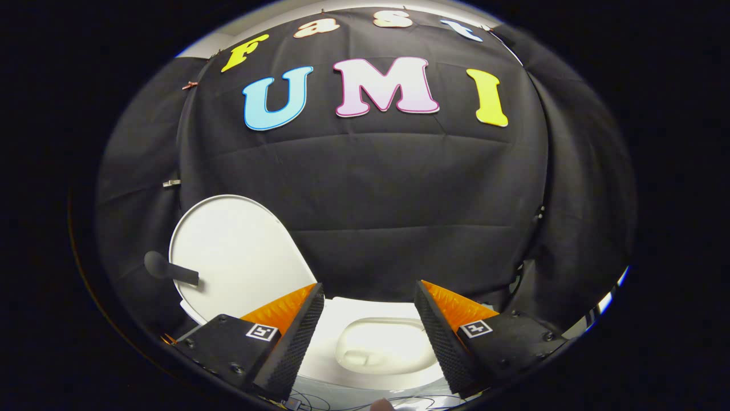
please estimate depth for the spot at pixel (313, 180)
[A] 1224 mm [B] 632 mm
[B]
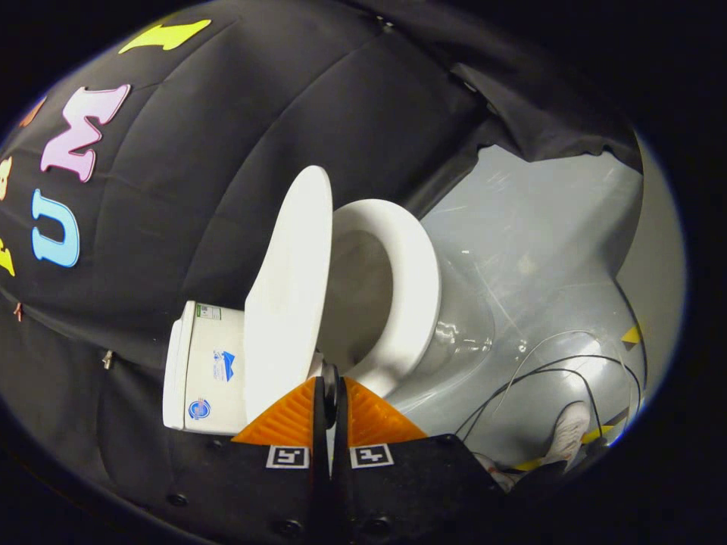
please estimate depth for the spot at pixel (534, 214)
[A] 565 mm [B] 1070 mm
[A]
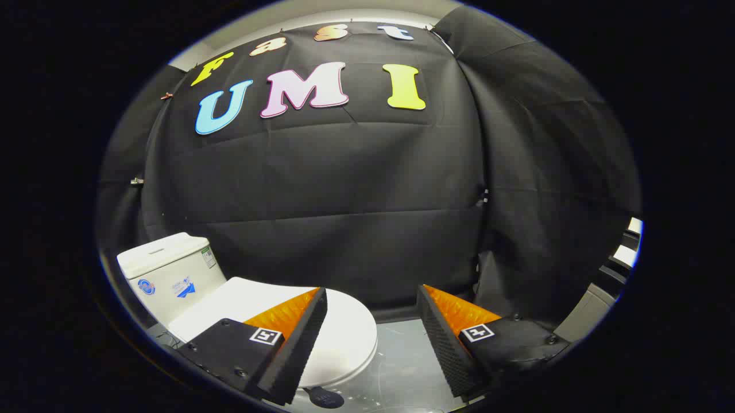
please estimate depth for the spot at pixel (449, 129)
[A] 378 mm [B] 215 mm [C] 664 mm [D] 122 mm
[C]
